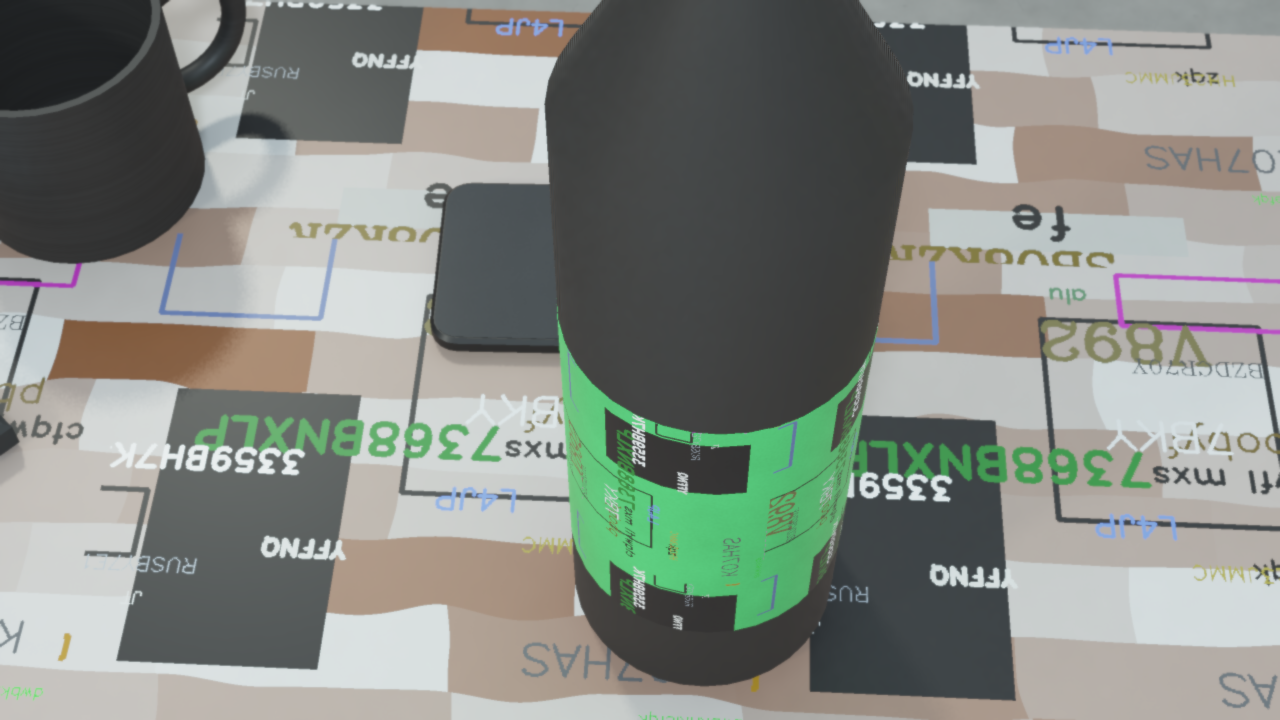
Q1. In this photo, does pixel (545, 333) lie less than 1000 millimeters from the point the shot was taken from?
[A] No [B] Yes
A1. [B] Yes

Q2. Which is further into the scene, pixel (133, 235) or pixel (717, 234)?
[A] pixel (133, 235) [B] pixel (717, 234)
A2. [A] pixel (133, 235)

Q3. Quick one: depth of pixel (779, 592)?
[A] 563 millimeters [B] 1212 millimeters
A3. [A] 563 millimeters

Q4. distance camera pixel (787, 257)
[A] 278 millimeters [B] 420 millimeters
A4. [B] 420 millimeters

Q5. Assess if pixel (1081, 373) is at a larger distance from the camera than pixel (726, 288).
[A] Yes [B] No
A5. [A] Yes

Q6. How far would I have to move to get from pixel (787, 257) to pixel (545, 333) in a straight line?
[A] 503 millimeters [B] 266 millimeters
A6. [B] 266 millimeters

